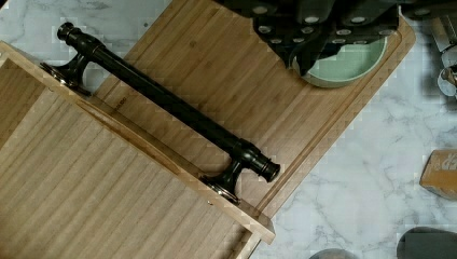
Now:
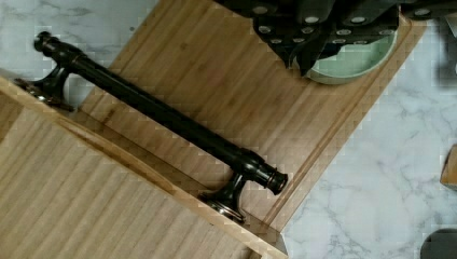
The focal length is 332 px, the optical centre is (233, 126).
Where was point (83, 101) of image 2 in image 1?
[98, 88]
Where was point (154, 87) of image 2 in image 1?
[165, 79]
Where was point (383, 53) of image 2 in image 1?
[374, 61]
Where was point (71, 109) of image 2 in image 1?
[88, 94]
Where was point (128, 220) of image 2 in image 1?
[133, 199]
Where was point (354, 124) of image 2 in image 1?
[345, 124]
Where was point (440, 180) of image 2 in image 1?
[419, 182]
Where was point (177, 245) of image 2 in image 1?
[176, 224]
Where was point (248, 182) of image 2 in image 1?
[244, 171]
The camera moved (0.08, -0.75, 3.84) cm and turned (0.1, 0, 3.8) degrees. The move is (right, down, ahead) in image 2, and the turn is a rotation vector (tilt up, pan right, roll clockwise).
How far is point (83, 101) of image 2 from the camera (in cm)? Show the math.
In image 1: (98, 88)
Lens distortion: small
Corrected for the turn = (98, 88) rotated by (-0.1, 0, -3.8) degrees = (96, 98)
Disparity in x = 96 − 83 = 13 px
Pixels from centre = 96 − 233 = -137 px
Depth = (focal length × move right − pixels from centre × move ahead) / disparity = (332 × 0.08 − (-137) × 3.84) / 13 = (26.56 − (-526.08)) / 13 = 552.64 / 13 = 42.5 cm
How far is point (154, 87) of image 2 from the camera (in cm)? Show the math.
In image 1: (165, 79)
Lens distortion: small
Corrected for the turn = (165, 79) rotated by (-0.1, 0, -3.8) degrees = (162, 84)
Disparity in x = 162 − 154 = 8 px, too small to triangulate
Depth by eye ≈ 42.5 cm
